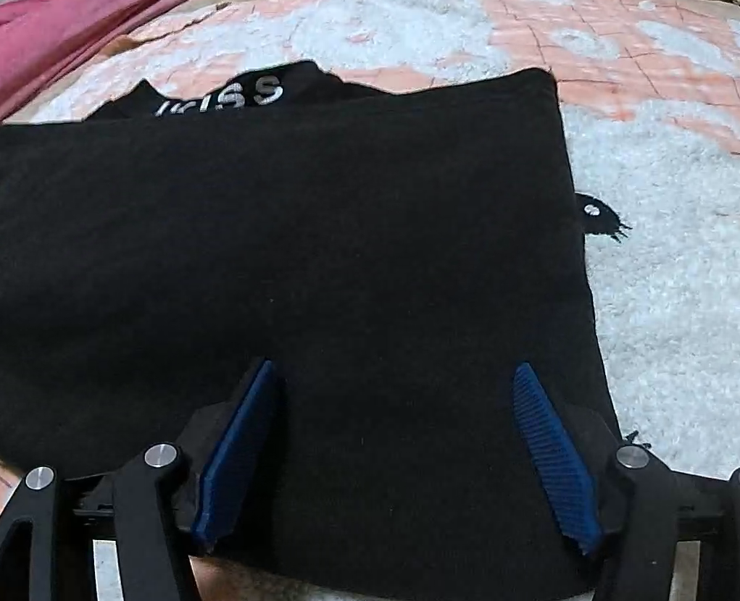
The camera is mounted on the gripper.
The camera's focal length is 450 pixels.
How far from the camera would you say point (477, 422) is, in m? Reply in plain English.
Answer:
Point (477, 422) appears at a camera distance of 0.113m.
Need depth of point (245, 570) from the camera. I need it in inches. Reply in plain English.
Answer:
From the viewpoint of this photo, point (245, 570) is 4.1in away.
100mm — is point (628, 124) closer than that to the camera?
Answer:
No
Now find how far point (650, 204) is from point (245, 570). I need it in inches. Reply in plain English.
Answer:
Point (245, 570) and point (650, 204) are 8.3in apart.
